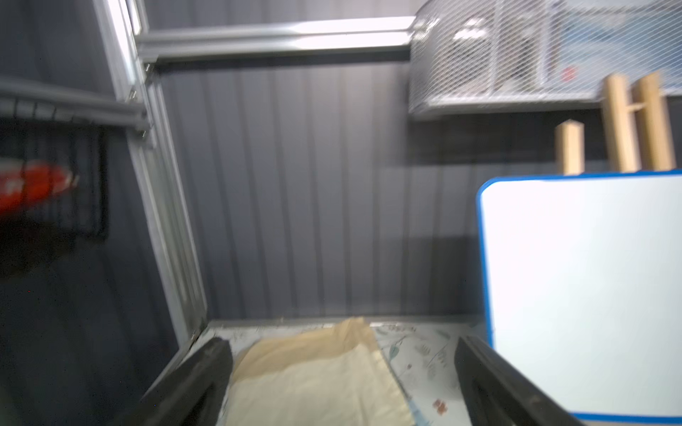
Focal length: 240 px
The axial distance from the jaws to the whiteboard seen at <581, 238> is 13.5 cm.
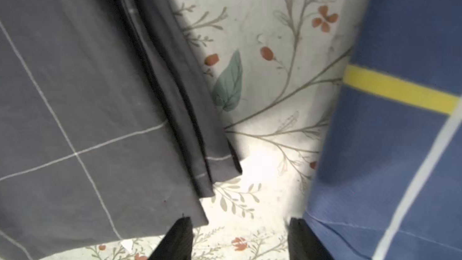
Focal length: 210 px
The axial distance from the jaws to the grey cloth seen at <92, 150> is 3.9 cm.
